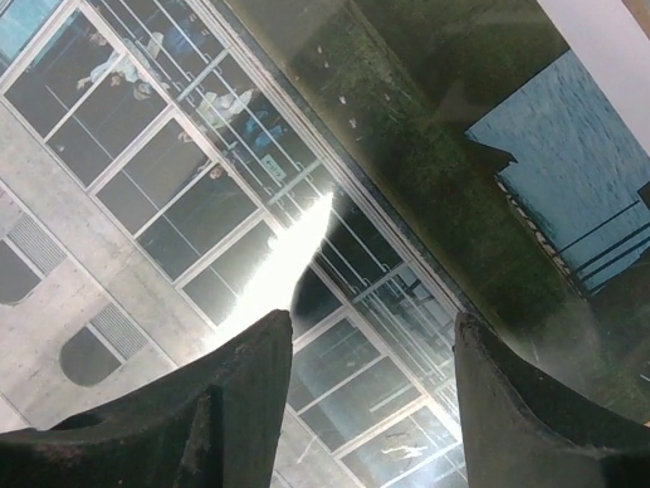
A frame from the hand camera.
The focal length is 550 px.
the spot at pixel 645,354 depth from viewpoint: 13.9 cm
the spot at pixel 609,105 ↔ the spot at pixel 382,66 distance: 5.6 cm
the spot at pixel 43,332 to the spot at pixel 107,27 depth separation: 3.4 cm
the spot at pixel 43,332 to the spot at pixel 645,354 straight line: 18.3 cm
